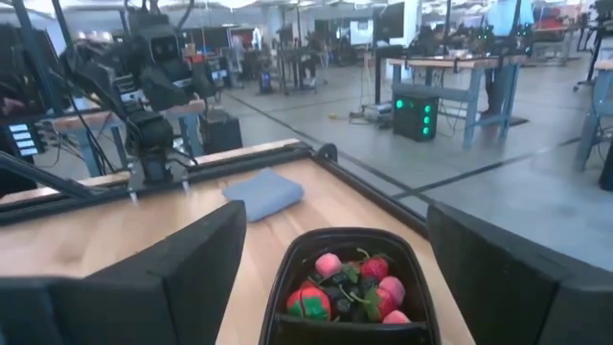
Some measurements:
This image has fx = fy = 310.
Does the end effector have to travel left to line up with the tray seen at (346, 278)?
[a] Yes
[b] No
[b]
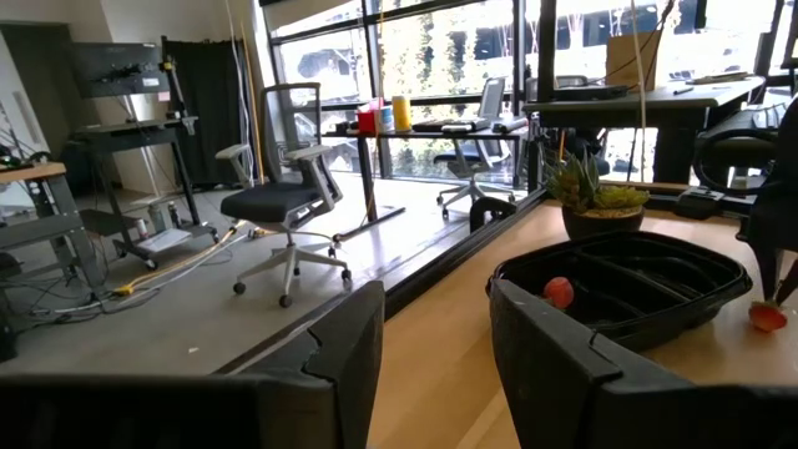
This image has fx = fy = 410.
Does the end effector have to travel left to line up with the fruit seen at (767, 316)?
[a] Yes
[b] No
[b]
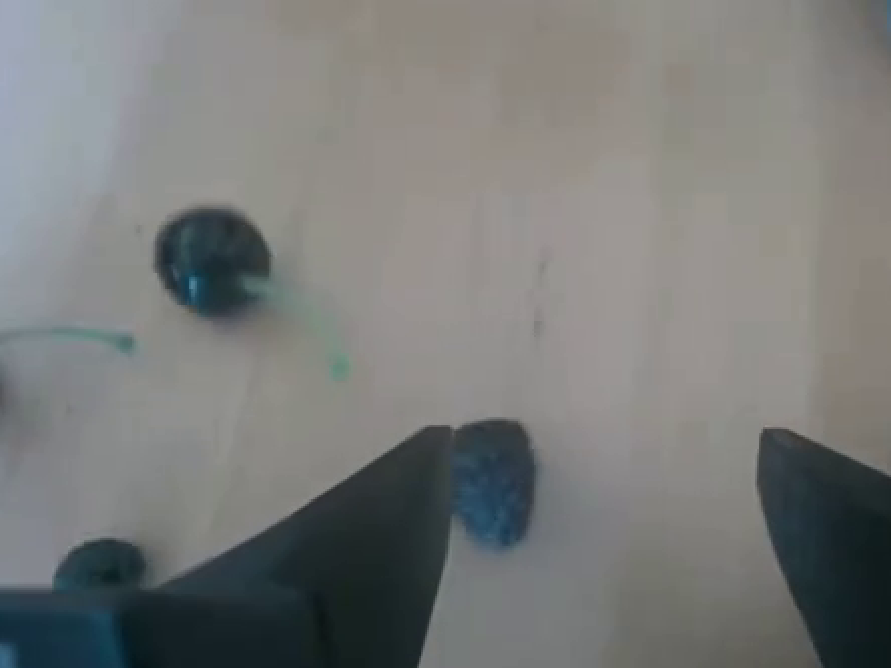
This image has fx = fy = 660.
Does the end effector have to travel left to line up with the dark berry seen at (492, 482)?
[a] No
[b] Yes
[b]
